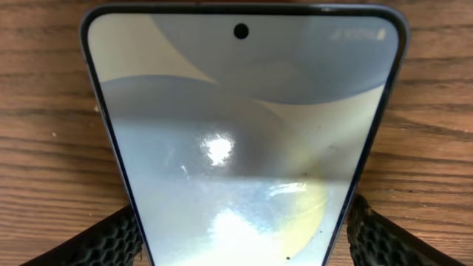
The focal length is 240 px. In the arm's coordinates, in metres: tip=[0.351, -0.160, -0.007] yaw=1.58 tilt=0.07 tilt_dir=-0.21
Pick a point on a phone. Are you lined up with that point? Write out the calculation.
Phone: at (244, 88)
Spot straight below the gripper: (234, 218)
Error right in the picture: about 0.003 m
Error up in the picture: about 0.055 m
Picture right, in the arm's axes = (cos(yaw), sin(yaw)) = (cos(1.58), sin(1.58)) = (-0.009, 1.000)
Picture up, in the arm's axes = (-sin(yaw), cos(yaw)) = (-1.000, -0.009)
Move = error right * picture right + error up * picture up = 0.003 * (-0.009, 1.000) + 0.055 * (-1.000, -0.009) = (-0.055, 0.003) m
Goal = tip + move = (0.351, -0.160) + (-0.055, 0.003) = (0.296, -0.157) m
Distance to move = sqrt((-0.055)^2 + 0.003^2) = 0.055 m
Lined up (within 0.02 m)? 0.055 >= 0.02, so no
